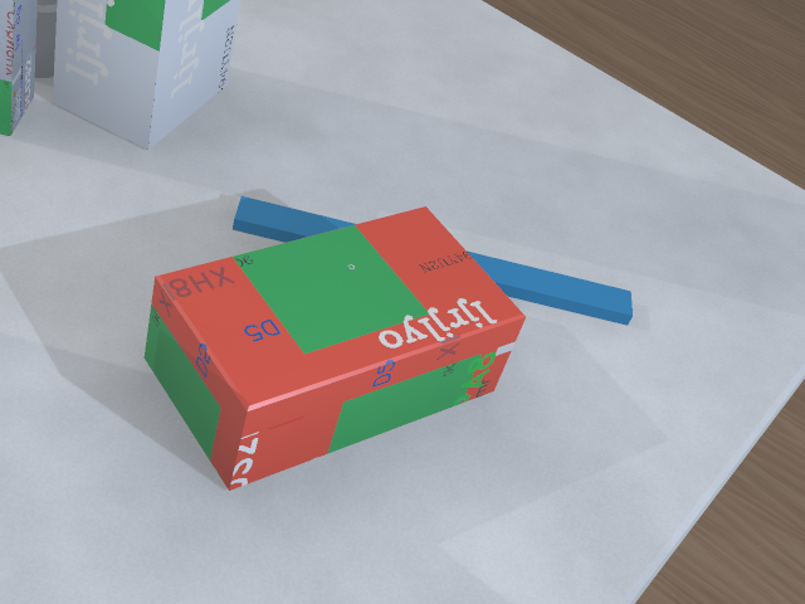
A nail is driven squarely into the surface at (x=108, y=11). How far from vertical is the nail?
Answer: 90 deg
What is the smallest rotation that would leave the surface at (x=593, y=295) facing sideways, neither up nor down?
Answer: 90 deg
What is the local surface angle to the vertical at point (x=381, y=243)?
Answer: 90 deg
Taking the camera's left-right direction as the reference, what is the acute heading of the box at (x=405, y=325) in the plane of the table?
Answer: 35 deg
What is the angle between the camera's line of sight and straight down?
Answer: 48 deg
